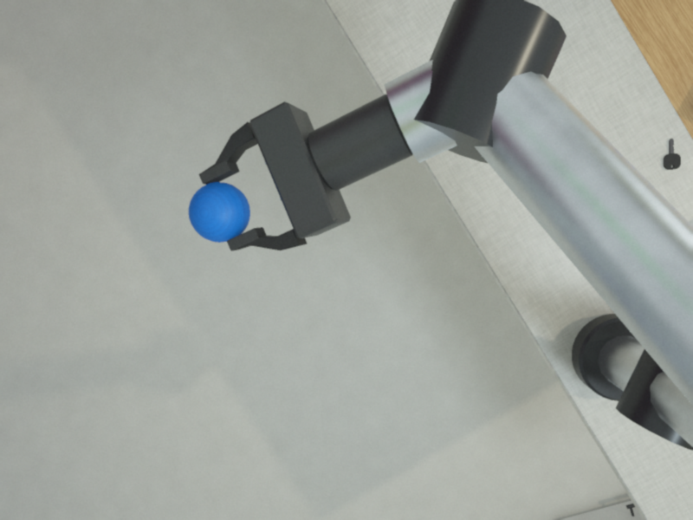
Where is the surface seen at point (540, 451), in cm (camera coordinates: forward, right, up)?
(159.2, 60.5, -59.7)

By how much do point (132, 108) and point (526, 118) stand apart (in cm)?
148.4

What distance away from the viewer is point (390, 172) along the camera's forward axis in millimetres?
1542

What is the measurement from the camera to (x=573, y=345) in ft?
2.477

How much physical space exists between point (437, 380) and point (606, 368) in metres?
0.922

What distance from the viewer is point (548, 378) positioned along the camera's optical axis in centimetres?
157.1

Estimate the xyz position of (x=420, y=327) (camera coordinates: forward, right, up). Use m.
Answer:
(1.578, 0.228, -0.207)

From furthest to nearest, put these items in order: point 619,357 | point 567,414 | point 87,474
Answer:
point 87,474 → point 567,414 → point 619,357

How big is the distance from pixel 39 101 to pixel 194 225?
1.450 m

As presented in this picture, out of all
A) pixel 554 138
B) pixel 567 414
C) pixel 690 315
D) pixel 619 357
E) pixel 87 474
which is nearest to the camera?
pixel 690 315

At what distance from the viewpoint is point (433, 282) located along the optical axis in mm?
1564

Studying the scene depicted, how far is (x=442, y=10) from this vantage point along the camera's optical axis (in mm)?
729

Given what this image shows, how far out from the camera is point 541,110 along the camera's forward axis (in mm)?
355

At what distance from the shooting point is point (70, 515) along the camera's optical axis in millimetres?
1696

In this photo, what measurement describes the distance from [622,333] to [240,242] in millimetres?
559

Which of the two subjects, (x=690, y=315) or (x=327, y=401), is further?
(x=327, y=401)

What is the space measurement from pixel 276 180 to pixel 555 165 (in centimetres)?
22.1

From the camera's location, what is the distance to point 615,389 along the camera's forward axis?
0.727 m

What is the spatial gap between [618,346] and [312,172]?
20.21 inches

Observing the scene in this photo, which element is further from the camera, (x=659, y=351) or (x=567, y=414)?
(x=567, y=414)

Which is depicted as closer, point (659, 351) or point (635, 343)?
point (659, 351)

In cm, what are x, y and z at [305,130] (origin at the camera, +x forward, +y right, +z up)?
(44.7, -3.6, 11.3)

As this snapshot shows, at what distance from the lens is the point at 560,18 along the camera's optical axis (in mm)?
721
